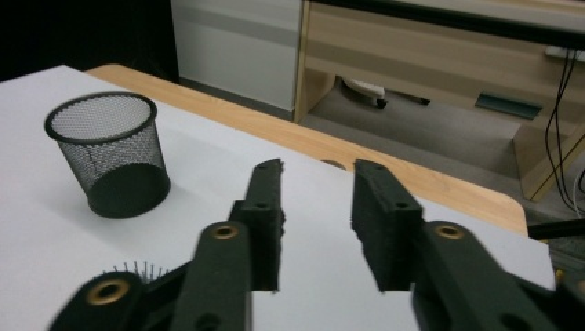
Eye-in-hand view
- Next: the spot at pixel (534,37) or the spot at pixel (570,144), which is closer to the camera?
- The spot at pixel (534,37).
- Which would the camera see as farther away: the spot at pixel (522,185) or the spot at pixel (417,246)?
- The spot at pixel (522,185).
- Which has the larger depth value, the spot at pixel (268,157) or the spot at pixel (44,47)?
- The spot at pixel (44,47).
- Camera-to-spot at pixel (458,208) range (centimeters)?
- 37.3 cm.
- The spot at pixel (458,208) from the spot at pixel (522,185), distance (centimeters)?
- 132.6 cm.
